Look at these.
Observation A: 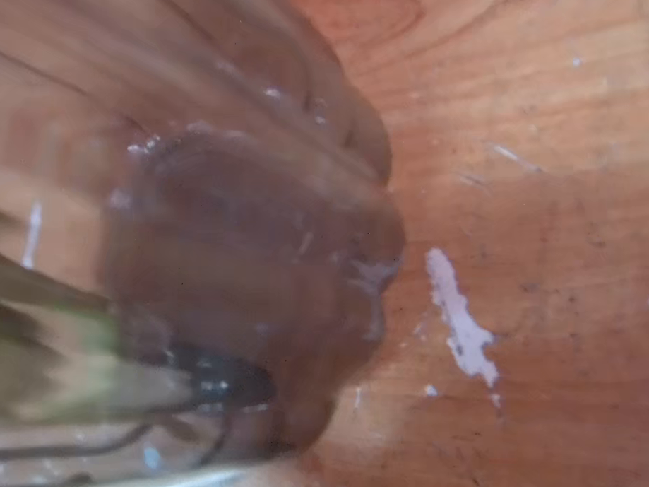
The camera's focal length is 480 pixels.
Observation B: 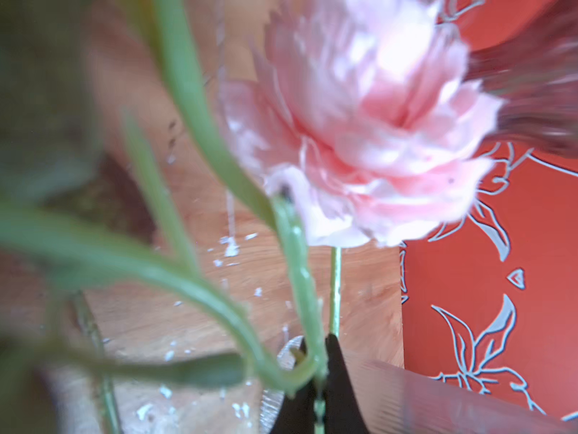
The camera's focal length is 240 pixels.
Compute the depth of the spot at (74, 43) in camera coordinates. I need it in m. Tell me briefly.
0.119m or so.

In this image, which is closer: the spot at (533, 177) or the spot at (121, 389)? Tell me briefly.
The spot at (121, 389) is closest.

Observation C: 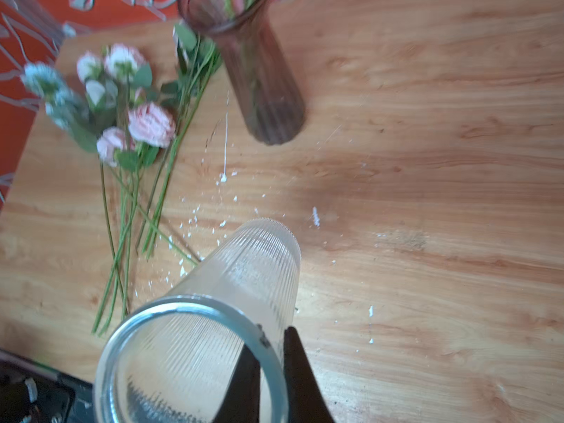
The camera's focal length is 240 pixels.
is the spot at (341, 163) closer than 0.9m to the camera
Yes.

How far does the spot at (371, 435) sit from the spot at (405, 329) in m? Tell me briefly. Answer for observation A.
About 0.024m, straight-line.

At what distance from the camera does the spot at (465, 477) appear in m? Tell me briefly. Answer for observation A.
Roughly 0.108m.

